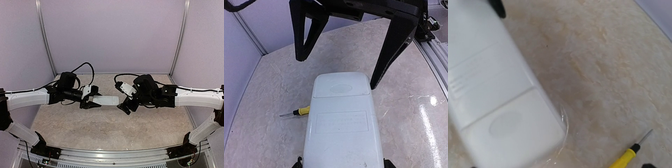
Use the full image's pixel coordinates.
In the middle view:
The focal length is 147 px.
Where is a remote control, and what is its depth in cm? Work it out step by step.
Location: (342, 137)
Endpoints: (305, 133), (379, 133)
Apparent size = 379 - 305 = 74 px
Real size ~ 5.1 cm
Depth = focal length * real size / apparent size = 147 * 5.1 / 74 = 10.1 cm
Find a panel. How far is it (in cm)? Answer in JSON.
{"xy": [340, 85], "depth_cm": 12.9}
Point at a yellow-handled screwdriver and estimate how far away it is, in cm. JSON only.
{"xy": [299, 112], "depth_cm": 36.9}
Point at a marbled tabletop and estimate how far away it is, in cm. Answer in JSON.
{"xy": [422, 129], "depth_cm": 26.1}
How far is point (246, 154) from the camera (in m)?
0.36
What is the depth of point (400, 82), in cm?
34.6
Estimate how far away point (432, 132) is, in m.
0.25
